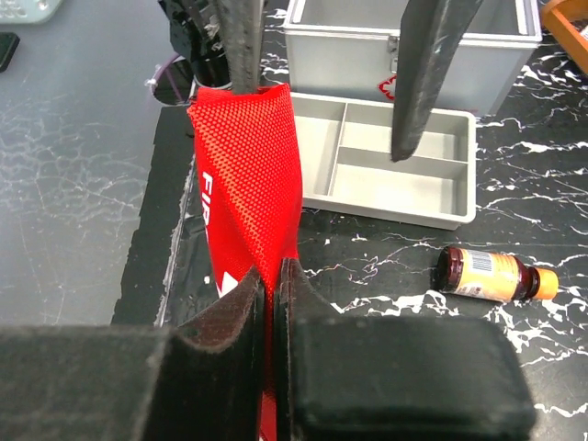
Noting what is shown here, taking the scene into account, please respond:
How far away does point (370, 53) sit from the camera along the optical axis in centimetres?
38.0

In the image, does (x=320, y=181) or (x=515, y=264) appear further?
(x=320, y=181)

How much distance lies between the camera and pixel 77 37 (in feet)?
1.900

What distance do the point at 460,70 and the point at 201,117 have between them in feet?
1.225

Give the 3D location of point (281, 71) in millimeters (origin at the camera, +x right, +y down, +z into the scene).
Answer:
(-18, -216, 509)

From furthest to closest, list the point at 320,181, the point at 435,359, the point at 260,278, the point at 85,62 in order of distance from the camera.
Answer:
the point at 85,62
the point at 320,181
the point at 260,278
the point at 435,359

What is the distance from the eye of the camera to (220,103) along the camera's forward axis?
0.101 meters

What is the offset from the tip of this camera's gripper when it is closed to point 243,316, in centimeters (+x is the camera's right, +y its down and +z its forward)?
(-0.4, 0.5, -6.5)

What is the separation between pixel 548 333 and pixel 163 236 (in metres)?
0.403

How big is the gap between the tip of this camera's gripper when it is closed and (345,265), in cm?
23.9

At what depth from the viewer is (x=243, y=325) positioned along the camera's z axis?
0.256ft

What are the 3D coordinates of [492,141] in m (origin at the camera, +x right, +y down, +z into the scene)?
(0.239, -0.100, 0.433)

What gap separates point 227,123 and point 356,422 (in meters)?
0.088

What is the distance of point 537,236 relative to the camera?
37.7 centimetres

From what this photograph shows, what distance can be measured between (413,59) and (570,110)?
440mm

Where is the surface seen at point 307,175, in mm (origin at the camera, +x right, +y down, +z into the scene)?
(15, -57, 428)

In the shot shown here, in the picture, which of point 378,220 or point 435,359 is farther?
point 378,220

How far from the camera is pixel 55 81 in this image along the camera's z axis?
539 millimetres

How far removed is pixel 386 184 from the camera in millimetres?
415

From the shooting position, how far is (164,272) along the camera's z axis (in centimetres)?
39.0

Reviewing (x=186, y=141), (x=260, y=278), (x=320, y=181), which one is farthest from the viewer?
(x=186, y=141)

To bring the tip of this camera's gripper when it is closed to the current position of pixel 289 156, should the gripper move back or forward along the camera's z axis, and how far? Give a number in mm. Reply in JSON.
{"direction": "back", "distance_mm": 24}

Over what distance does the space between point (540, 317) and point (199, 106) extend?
378 mm

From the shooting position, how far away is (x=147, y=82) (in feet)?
1.713

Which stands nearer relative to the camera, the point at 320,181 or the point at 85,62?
the point at 320,181

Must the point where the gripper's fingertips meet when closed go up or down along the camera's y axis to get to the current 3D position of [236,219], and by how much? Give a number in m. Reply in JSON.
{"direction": "up", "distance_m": 0.018}

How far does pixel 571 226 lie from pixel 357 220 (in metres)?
0.225
